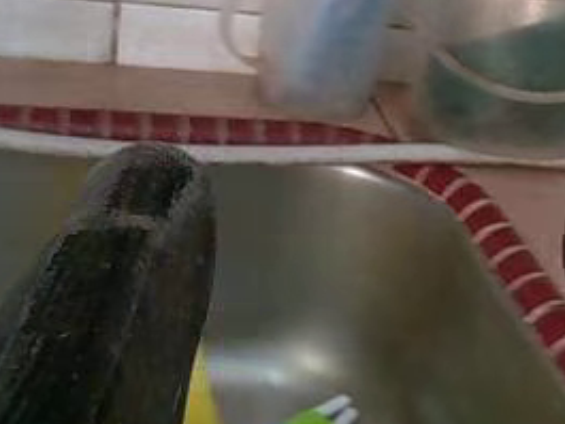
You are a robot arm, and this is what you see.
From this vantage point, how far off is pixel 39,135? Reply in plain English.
40.8 cm, roughly.

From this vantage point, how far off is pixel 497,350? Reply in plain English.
36.7 cm, roughly.

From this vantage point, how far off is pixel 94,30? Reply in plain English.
47.8 cm, roughly.

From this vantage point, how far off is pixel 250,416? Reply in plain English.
47.4 cm, roughly.

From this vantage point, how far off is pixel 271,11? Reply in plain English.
44.1 cm, roughly.

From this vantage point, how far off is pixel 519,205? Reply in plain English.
41.4 cm, roughly.

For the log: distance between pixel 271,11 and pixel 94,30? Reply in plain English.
Estimated: 10.5 cm.

